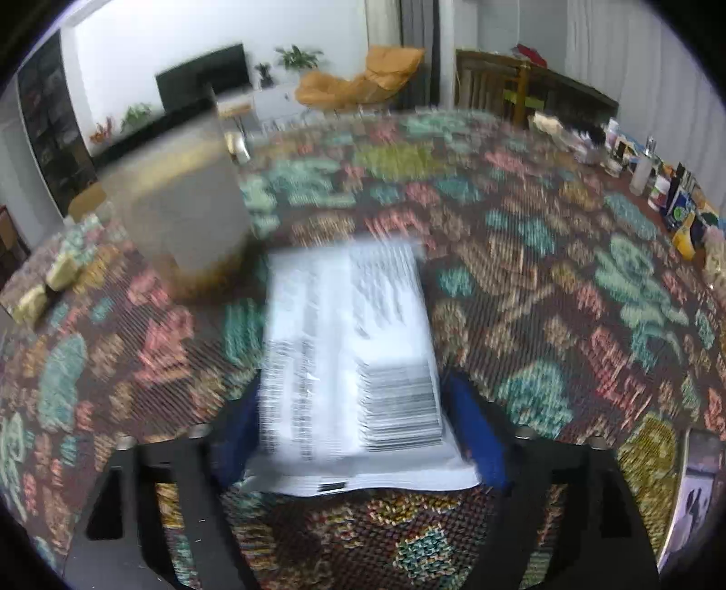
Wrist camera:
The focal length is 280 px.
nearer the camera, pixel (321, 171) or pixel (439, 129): Pixel (321, 171)
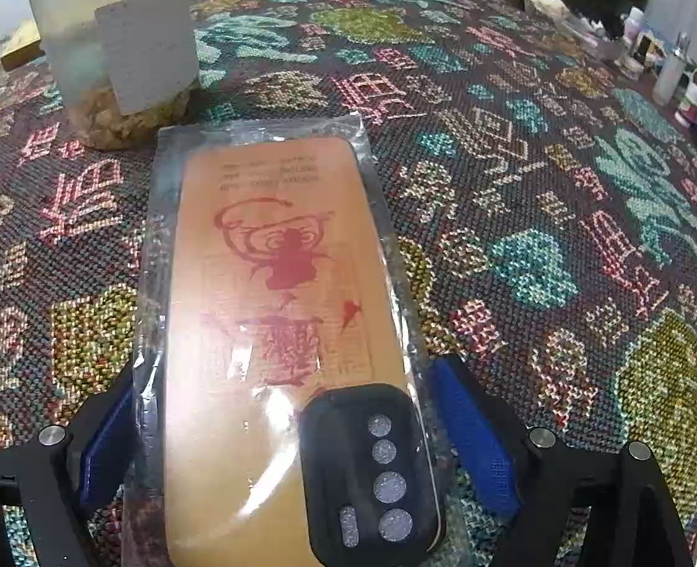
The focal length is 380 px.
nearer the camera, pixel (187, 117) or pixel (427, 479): Pixel (427, 479)
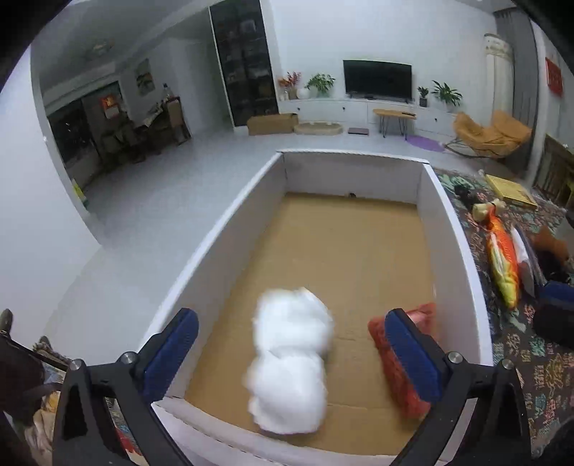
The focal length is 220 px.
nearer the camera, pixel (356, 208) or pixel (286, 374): Pixel (286, 374)
